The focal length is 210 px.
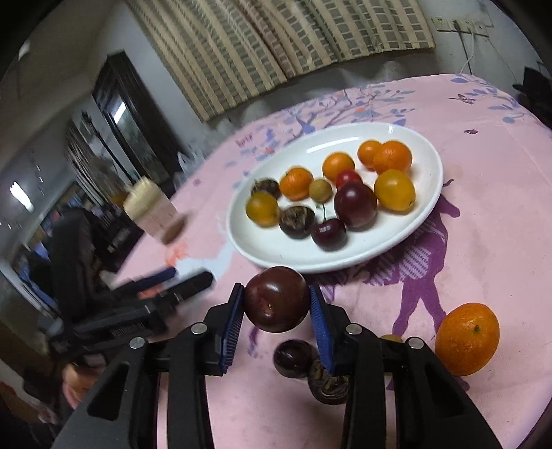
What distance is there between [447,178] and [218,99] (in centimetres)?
126.6

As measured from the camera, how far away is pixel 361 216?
16.8 cm

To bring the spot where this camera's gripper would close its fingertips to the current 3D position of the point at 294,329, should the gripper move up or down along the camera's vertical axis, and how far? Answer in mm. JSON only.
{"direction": "down", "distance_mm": 38}

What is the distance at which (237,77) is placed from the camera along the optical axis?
0.95 meters

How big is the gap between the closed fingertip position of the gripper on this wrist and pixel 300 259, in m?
0.07

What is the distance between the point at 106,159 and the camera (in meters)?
1.62

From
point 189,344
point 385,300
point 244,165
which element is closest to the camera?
point 189,344

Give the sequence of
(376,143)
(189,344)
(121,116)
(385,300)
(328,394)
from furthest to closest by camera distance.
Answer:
(121,116)
(376,143)
(385,300)
(328,394)
(189,344)

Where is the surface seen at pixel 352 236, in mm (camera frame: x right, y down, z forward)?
(67, 1, 183)

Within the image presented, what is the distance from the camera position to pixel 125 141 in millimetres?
1379

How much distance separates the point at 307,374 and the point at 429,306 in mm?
96

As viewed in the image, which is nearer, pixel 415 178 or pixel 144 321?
pixel 144 321

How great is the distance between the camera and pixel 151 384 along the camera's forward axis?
51mm

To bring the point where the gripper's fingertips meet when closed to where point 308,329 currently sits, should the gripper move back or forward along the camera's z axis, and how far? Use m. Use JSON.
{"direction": "forward", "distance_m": 0.022}

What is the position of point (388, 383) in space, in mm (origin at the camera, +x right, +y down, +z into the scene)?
(66, 88, 91)

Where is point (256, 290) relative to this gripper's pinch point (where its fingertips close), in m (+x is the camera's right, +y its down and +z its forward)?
(-0.013, -0.006, -0.014)

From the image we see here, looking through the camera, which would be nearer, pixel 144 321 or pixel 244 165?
pixel 144 321

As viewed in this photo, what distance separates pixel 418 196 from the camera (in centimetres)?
16.5

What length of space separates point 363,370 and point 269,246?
0.584ft

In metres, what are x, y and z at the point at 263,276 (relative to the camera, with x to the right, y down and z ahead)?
(-0.008, 0.023, 0.120)

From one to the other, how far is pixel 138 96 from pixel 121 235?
1785 mm

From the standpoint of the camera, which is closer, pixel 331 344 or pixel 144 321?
pixel 331 344

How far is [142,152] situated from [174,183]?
649 mm

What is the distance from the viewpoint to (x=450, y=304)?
0.348 feet

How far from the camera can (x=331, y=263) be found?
5.52 inches

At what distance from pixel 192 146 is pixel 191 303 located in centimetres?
162.6

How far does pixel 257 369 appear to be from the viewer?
0.471ft
